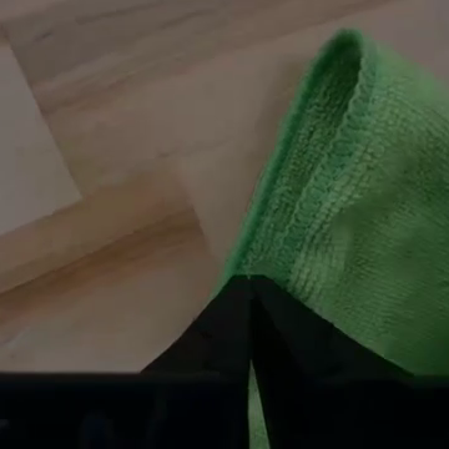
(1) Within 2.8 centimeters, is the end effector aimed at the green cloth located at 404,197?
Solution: nope
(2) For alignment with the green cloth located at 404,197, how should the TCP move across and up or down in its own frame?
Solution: right: 4.3 centimeters, then up: 2.5 centimeters
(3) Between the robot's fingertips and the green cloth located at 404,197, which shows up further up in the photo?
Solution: the green cloth located at 404,197
